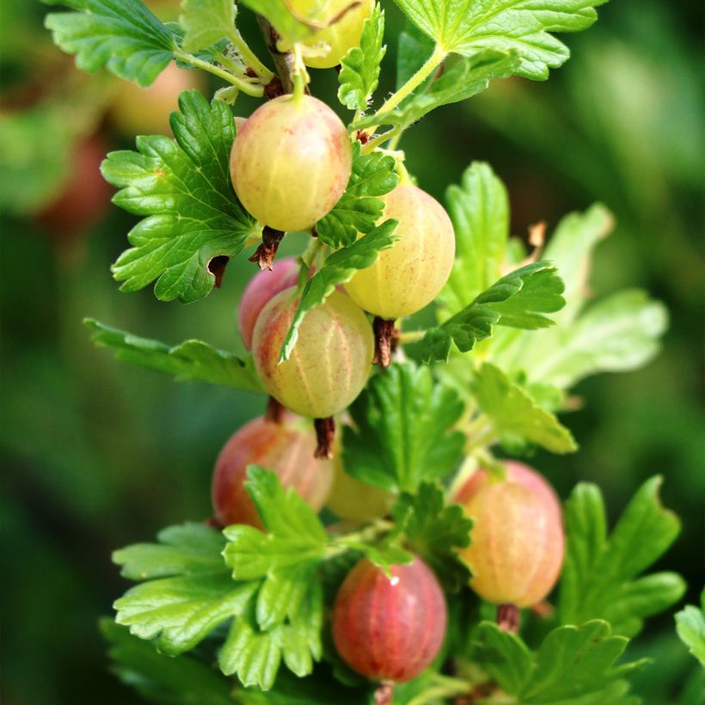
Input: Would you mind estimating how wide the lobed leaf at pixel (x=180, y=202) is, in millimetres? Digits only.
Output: 29
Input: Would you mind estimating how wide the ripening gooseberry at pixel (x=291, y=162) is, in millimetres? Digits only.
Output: 18
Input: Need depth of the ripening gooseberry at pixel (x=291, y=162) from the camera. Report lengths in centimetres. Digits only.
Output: 20.2
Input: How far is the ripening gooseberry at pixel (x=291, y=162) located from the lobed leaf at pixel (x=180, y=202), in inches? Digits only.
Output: 0.9
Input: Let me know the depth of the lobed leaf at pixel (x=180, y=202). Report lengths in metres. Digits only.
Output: 0.219
